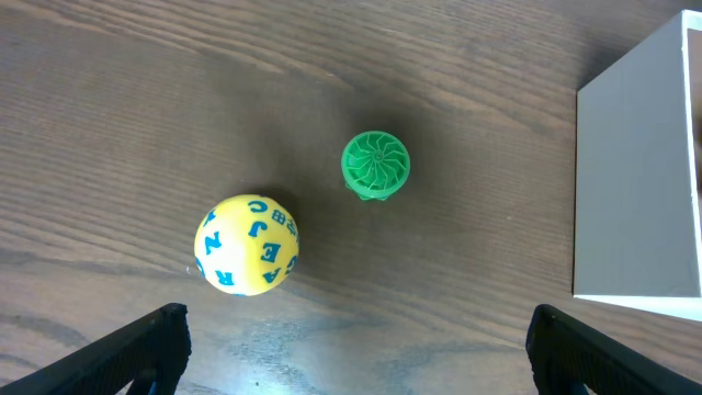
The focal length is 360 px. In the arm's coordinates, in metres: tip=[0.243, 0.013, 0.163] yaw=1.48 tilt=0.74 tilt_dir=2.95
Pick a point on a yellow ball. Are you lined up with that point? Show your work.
Yellow ball: pixel (247, 237)
Where the gripper would land, going straight down: (330, 308)
Offset right in the image ≈ -0.051 m
Offset up in the image ≈ 0.042 m
Image right, in the arm's axes = (cos(yaw), sin(yaw)) = (cos(1.48), sin(1.48)) = (0.091, 0.996)
Image up, in the arm's axes = (-sin(yaw), cos(yaw)) = (-0.996, 0.091)
Move = offset right × image right + offset up × image up = -0.051 × (0.091, 0.996) + 0.042 × (-0.996, 0.091) = (-0.046, -0.047) m
Goal = tip + move = (0.243, 0.013) + (-0.046, -0.047) = (0.197, -0.034) m
Distance to move = √((-0.046)² + (-0.047)²) = 0.066 m
Lined up (within 0.02 m)? 0.066 ≥ 0.02, so no
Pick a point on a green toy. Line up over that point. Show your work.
Green toy: pixel (376, 155)
Where the gripper would land, going straight down: (330, 308)
Offset right in the image ≈ 0.031 m
Offset up in the image ≈ 0.110 m
Image right, in the arm's axes = (cos(yaw), sin(yaw)) = (cos(1.48), sin(1.48)) = (0.091, 0.996)
Image up, in the arm's axes = (-sin(yaw), cos(yaw)) = (-0.996, 0.091)
Move = offset right × image right + offset up × image up = 0.031 × (0.091, 0.996) + 0.110 × (-0.996, 0.091) = (-0.107, 0.041) m
Goal = tip + move = (0.243, 0.013) + (-0.107, 0.041) = (0.136, 0.054) m
Distance to move = √((-0.107)² + 0.041²) = 0.115 m
Lined up before the move (within 0.02 m)? 0.115 ≥ 0.02, so no
